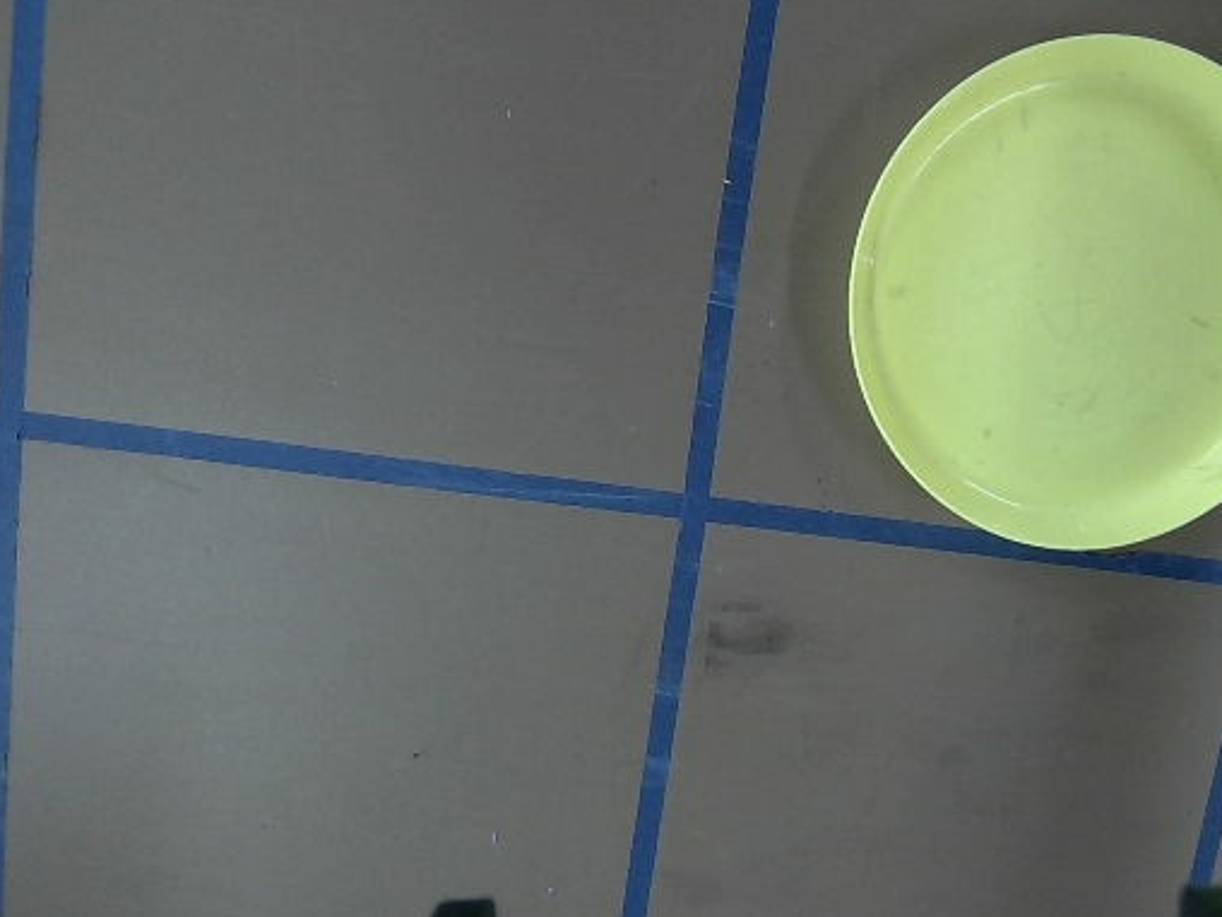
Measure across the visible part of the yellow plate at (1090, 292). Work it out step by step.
Actual size: about 18.5 cm
Edges: (1092, 37), (1092, 547)
Size in pixels = 547 - 37 = 510 px
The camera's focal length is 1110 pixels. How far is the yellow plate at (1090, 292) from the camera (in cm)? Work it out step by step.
Distance from the camera = focal length * actual size / size in pixels = 1110 * 18.5 / 510 = 40.3 cm
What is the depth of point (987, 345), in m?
0.42
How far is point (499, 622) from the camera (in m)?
0.42
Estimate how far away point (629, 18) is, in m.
0.39
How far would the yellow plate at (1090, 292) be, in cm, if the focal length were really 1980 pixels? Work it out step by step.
Distance from the camera = focal length * actual size / size in pixels = 1980 * 18.5 / 510 = 71.8 cm
